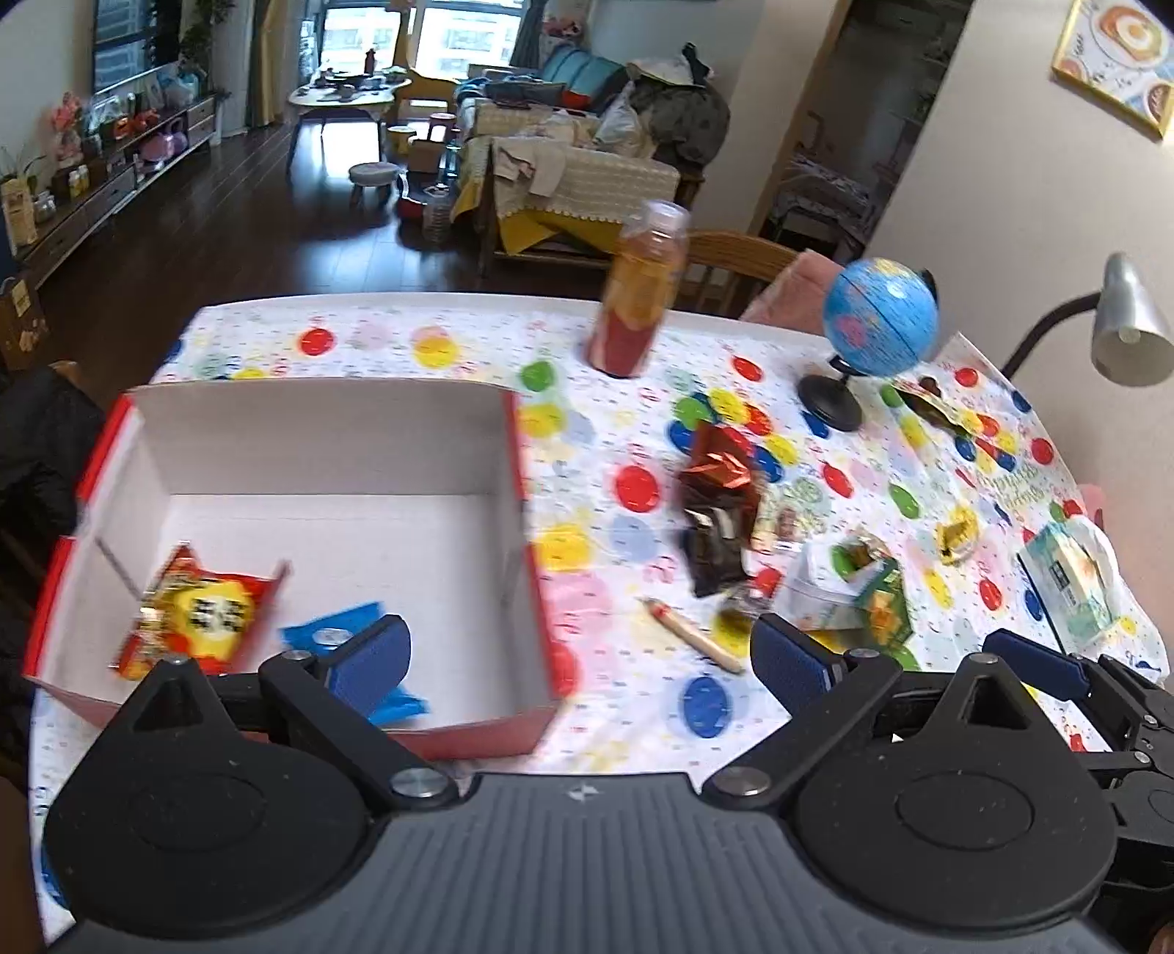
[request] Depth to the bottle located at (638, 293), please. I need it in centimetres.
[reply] Depth: 49.5 centimetres.
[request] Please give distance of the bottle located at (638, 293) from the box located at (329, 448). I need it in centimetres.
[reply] approx 31.0 centimetres
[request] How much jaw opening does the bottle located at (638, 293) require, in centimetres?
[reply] I'd put it at 6.8 centimetres.
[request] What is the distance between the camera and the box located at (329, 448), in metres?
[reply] 0.356 metres or so.
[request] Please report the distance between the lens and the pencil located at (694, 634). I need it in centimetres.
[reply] About 37.7 centimetres.
